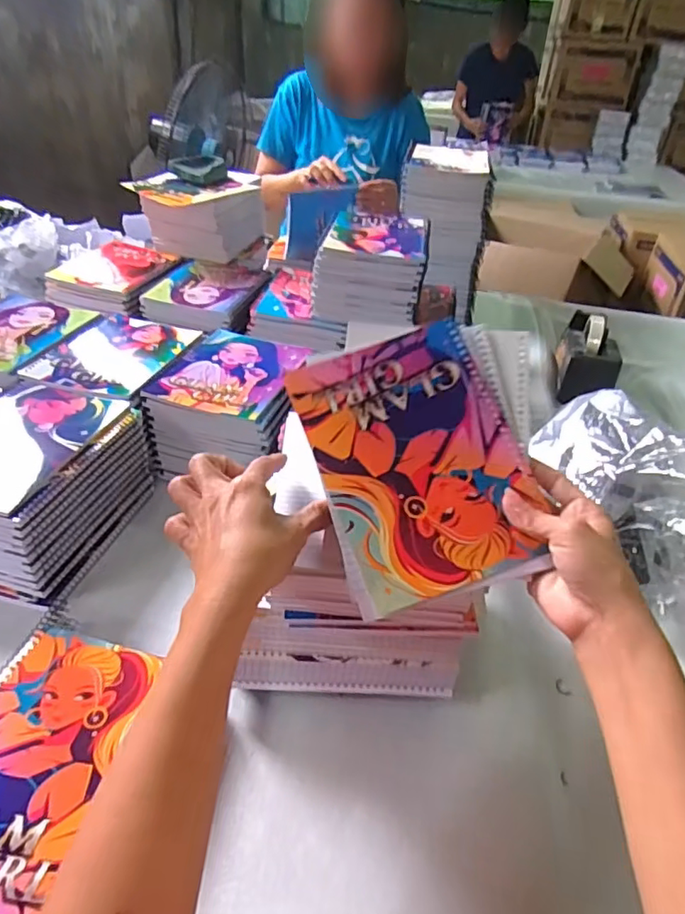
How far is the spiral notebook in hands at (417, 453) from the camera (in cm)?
41.4
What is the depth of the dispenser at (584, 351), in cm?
94.5
